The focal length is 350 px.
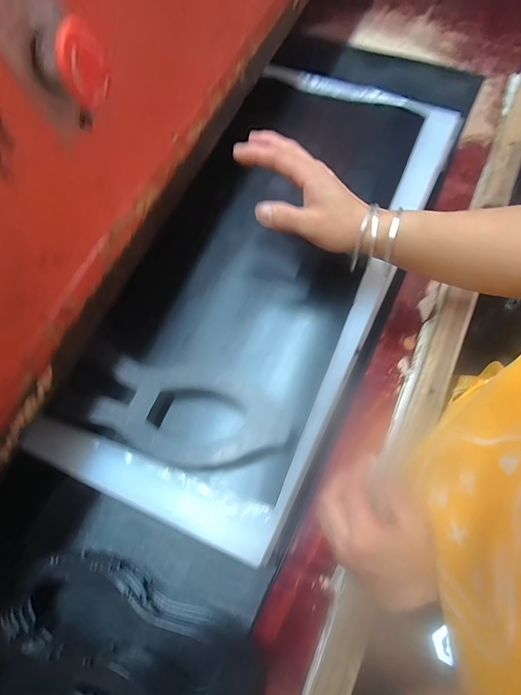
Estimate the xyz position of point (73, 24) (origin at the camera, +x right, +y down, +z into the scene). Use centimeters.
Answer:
(-10.4, -17.9, 25.4)

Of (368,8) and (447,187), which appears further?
(368,8)

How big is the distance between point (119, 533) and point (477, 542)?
0.320m

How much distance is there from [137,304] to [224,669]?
1.192 ft

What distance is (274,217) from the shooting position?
335mm

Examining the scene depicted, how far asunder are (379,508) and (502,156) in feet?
1.674

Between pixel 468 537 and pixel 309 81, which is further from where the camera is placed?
pixel 309 81

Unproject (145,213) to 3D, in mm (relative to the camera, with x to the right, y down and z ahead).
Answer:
(-105, -116, 373)

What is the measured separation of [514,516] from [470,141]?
0.579 meters

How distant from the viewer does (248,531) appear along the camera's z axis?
278mm

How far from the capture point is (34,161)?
27.9cm

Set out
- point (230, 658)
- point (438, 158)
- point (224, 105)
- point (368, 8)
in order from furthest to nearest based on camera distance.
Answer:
point (368, 8), point (438, 158), point (224, 105), point (230, 658)

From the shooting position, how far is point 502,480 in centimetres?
16.4

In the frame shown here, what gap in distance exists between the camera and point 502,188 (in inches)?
18.49

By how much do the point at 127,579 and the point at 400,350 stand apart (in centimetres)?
36.5

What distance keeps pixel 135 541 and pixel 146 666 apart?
10.4cm

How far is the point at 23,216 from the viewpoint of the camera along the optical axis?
0.912ft

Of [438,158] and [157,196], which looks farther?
[438,158]

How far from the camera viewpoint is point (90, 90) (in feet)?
0.877

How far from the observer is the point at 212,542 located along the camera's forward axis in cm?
27.8

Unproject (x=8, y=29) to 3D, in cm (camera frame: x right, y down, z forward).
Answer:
(-13.6, -16.8, 24.7)

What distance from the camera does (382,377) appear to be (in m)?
0.381

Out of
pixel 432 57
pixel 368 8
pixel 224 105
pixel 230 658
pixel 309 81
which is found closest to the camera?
pixel 230 658
